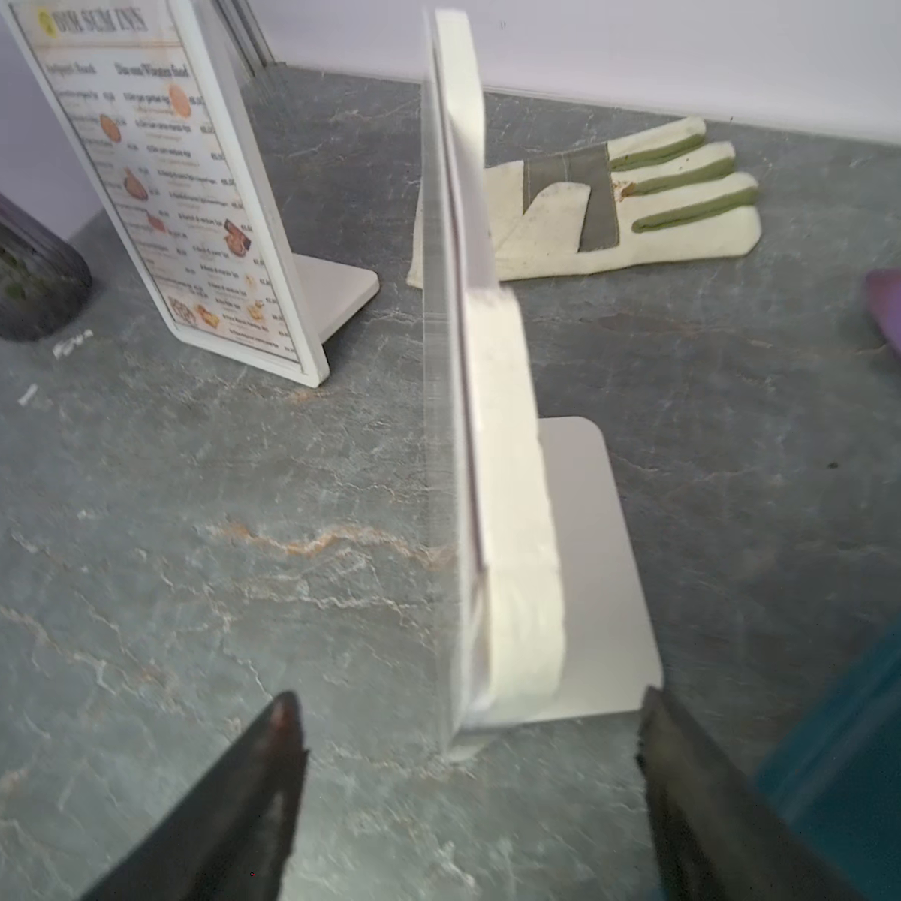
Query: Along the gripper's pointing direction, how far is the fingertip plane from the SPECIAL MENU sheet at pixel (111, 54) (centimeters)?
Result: about 25.7 centimetres
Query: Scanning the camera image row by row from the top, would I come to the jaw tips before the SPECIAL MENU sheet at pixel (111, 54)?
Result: no
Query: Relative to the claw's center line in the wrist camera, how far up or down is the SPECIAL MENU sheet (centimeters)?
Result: up by 13.8 centimetres
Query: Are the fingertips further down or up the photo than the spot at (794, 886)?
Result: up
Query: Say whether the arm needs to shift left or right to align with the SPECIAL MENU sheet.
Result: left
